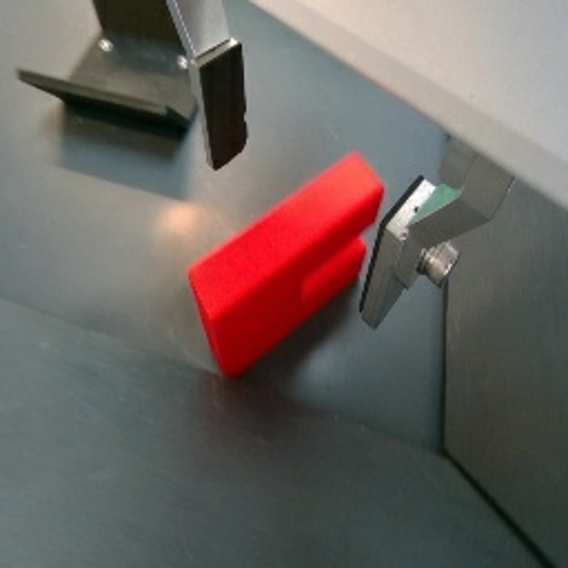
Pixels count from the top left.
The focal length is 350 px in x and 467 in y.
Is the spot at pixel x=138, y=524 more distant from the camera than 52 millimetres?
Yes.
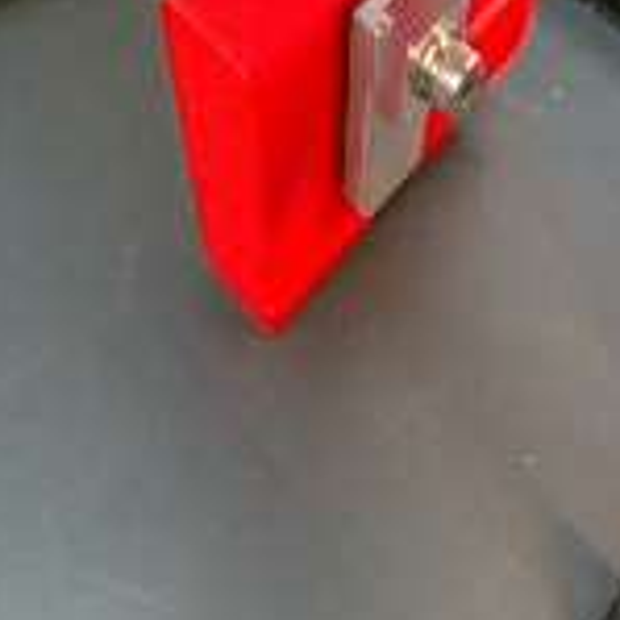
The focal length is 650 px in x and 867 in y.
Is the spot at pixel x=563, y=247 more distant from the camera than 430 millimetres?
No.
